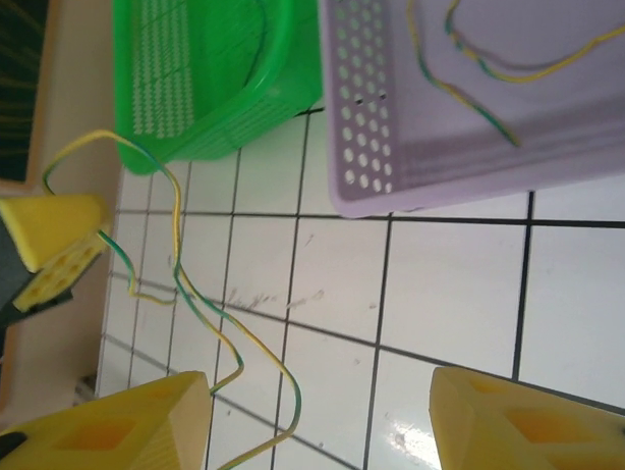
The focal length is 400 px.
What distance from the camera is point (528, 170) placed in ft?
0.58

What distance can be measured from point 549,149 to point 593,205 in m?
0.04

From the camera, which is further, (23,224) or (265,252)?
(265,252)

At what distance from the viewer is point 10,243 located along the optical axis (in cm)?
17.0

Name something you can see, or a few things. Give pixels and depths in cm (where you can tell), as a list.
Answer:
- lilac basket [372, 146]: 29.3 cm
- hanging cable [193, 294]

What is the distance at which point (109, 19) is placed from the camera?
2.300 feet

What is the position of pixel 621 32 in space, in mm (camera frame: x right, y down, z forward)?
(174, -114, 228)

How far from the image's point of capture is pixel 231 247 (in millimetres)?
443

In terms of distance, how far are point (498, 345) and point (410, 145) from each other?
15.4cm

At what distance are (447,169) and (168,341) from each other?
40.3cm

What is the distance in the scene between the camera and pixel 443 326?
28.0 centimetres

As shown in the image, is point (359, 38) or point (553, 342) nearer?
point (553, 342)

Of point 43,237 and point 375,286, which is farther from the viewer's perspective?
point 375,286

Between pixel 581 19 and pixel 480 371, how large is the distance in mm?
224

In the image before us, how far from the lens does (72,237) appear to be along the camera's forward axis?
0.590 feet

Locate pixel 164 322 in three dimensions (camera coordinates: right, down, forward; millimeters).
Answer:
(-194, 114, 521)

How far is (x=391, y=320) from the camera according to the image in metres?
0.31

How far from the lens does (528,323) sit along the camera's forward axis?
0.24 meters
